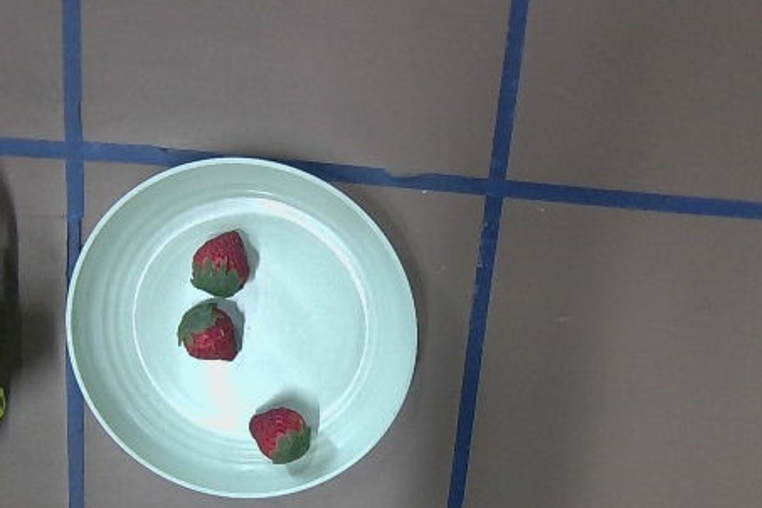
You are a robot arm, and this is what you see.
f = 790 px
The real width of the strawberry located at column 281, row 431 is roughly 3cm.
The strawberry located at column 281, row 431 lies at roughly 45cm from the camera.
